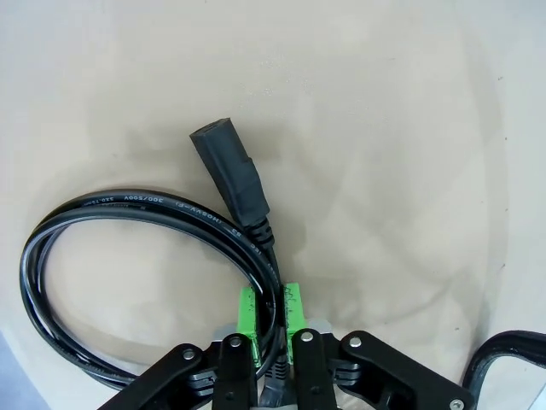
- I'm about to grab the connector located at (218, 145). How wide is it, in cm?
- 1.8 centimeters
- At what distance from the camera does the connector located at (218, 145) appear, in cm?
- 11.4 centimeters
